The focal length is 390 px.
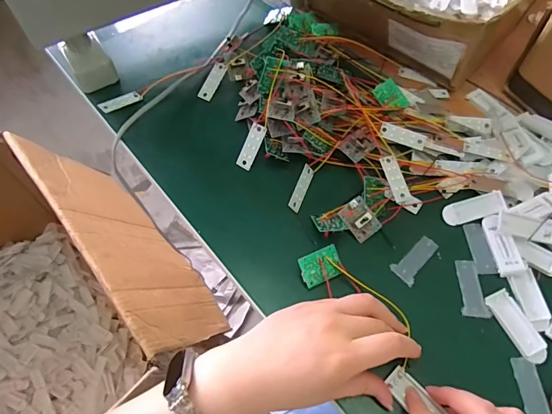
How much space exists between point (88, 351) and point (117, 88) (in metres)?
0.652

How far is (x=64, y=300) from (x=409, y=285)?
84.9cm

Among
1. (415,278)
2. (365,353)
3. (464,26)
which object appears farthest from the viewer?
(464,26)

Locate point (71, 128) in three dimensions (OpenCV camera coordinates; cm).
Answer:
(-71.6, -27.6, 135.9)

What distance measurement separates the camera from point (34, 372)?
817mm

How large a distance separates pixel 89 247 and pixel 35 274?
0.422 metres

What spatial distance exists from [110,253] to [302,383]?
0.472 m

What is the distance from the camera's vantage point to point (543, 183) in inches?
14.54

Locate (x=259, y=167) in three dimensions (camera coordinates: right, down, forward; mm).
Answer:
(-17, -40, 391)

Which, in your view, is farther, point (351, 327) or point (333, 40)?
point (333, 40)

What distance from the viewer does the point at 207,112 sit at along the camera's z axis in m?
0.431

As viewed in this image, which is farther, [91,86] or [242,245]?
[91,86]

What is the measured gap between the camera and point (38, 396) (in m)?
0.818

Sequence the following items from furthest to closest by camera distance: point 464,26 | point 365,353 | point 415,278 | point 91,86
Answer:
point 91,86
point 464,26
point 415,278
point 365,353

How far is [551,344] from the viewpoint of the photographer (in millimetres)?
307

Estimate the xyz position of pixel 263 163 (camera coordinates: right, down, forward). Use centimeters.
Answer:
(-1.3, -4.4, 39.2)

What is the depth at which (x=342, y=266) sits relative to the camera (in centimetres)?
33.1

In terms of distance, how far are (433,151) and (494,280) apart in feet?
0.443

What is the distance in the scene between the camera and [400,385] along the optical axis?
0.958 feet

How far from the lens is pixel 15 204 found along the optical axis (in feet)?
2.824

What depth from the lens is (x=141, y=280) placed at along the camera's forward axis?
642 mm

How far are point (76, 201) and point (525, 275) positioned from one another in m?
0.672

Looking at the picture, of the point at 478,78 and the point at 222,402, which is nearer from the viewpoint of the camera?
the point at 222,402
